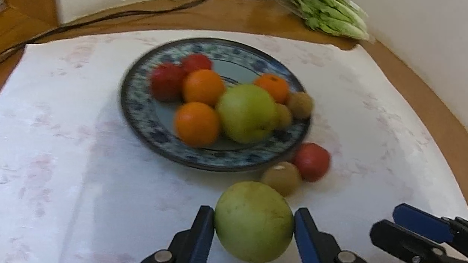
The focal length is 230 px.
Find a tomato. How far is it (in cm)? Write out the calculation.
Position in the image: (312, 161)
Endpoints: (302, 179), (321, 146)
Apparent span = √((321 − 302)² + (179 − 146)²) = 38 px
Actual span ≈ 3.0 cm
Distance = focal length × actual span / apparent span = 230 × 3.0 / 38 = 18.2 cm
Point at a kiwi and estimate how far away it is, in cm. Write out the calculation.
Position in the image: (281, 178)
Endpoints: (269, 168), (298, 187)
Apparent span = √((298 − 269)² + (187 − 168)²) = 35 px
Actual span ≈ 2.5 cm
Distance = focal length × actual span / apparent span = 230 × 2.5 / 35 = 16.4 cm
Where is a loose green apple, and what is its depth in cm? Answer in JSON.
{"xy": [253, 222], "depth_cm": 10.5}
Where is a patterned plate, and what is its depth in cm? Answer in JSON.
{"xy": [138, 108], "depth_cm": 17.0}
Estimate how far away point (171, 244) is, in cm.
8.7
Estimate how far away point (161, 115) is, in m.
0.178
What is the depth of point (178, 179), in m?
0.157
